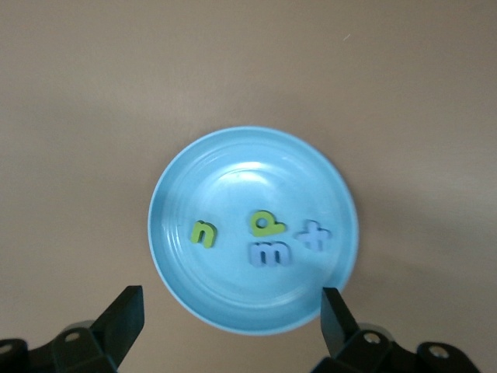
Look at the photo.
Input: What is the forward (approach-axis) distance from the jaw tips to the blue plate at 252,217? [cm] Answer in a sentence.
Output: The blue plate at 252,217 lies ahead of the gripper tips, along the gripper axis, by 13.1 cm.
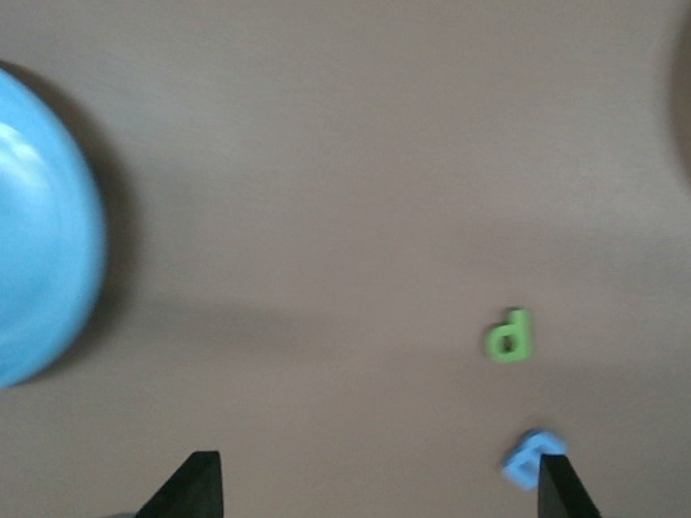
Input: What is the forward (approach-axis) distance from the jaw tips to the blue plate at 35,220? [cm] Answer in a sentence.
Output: The blue plate at 35,220 lies ahead of the gripper tips, along the gripper axis, by 14.6 cm.
